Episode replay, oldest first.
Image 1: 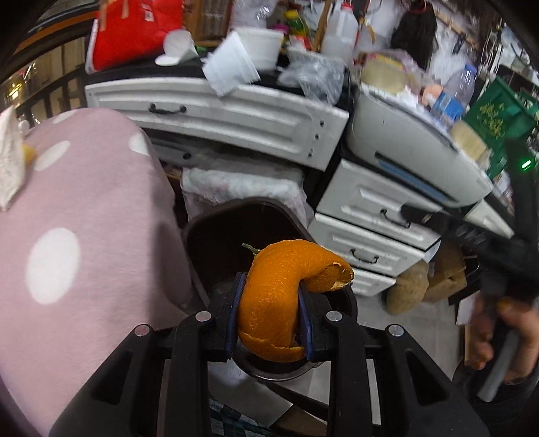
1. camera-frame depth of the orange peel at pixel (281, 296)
~3.4 inches
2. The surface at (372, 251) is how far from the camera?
~24.1 inches
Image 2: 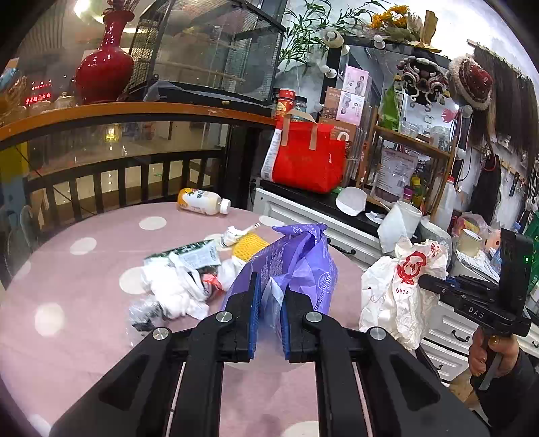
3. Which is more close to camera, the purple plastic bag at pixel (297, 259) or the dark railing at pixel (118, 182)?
The purple plastic bag
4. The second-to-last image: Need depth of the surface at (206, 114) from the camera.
~15.6 inches
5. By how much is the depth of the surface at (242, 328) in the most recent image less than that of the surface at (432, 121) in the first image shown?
8.5 inches
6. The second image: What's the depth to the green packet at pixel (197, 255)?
~12.3 inches
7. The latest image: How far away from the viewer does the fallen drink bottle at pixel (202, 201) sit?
~20.3 inches
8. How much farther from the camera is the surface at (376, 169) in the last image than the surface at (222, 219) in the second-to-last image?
17.0 inches
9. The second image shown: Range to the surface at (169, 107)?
~16.0 inches
